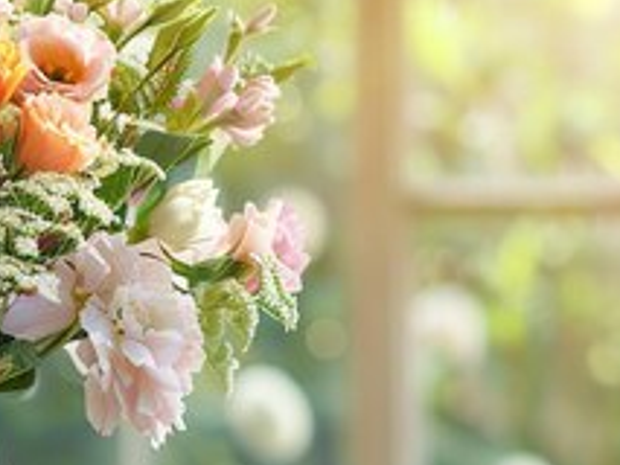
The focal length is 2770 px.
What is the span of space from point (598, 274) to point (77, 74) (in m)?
1.44

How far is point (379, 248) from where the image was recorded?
3004 millimetres

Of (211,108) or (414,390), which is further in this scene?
(414,390)

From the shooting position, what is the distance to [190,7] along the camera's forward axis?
1.83 meters

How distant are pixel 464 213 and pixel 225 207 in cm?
88

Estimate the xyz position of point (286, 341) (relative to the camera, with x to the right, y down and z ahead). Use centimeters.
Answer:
(-3, 15, 386)

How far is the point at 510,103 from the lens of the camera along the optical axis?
318 centimetres

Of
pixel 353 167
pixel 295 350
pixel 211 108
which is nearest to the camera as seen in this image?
pixel 211 108

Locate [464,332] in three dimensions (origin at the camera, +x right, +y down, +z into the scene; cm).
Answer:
(18, 12, 318)

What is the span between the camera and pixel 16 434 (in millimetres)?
3431

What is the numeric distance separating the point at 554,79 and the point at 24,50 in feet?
4.91

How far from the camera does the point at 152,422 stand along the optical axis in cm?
167

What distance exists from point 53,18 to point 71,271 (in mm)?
170

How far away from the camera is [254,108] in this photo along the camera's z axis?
71.2 inches

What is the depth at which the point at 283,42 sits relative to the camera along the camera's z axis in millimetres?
3785

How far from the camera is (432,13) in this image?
324cm

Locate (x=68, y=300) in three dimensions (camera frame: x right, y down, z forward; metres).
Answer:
(-0.15, 0.04, 1.68)

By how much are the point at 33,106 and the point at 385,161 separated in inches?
53.3

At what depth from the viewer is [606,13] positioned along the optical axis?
3.12 meters

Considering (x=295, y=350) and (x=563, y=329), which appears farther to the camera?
(x=295, y=350)

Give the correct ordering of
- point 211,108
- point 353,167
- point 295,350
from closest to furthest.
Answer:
point 211,108
point 353,167
point 295,350

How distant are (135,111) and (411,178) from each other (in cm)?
124
